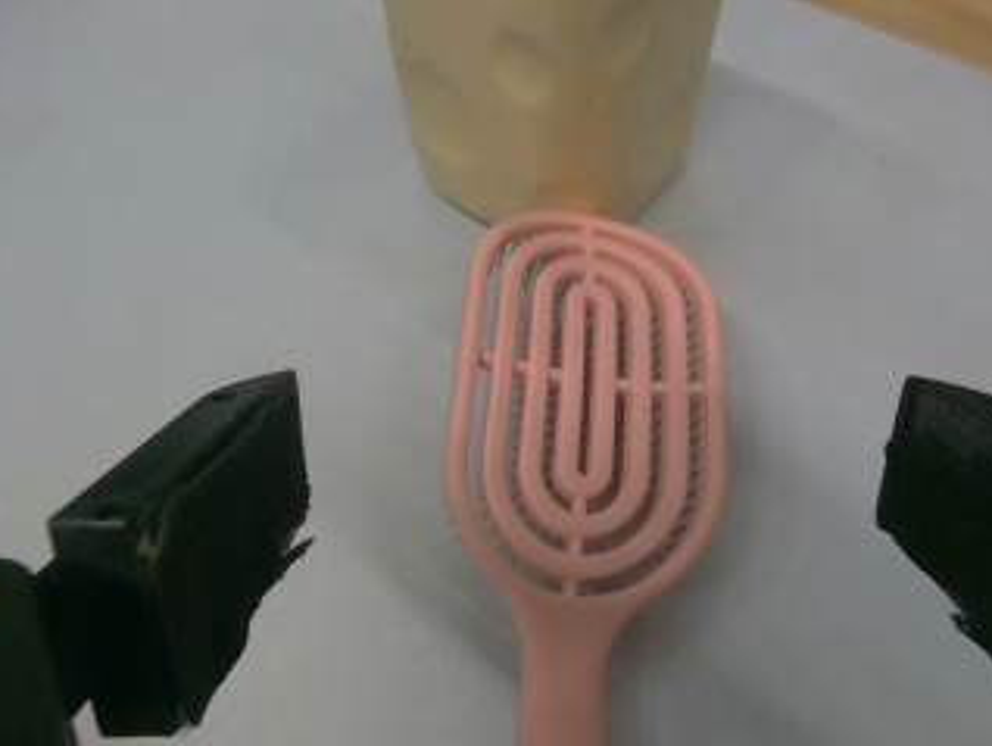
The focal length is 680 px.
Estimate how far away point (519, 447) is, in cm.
17.5
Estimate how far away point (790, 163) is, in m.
0.262
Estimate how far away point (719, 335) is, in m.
0.187
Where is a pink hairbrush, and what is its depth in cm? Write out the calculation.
Pixel: (584, 441)
Edge pixels: (447, 479), (725, 479)
Span in pixels = 725 - 447 = 278 px
Physical span ≈ 7.0 cm
Depth = focal length * physical span / span in pixels = 680 * 7.0 / 278 = 17.1 cm
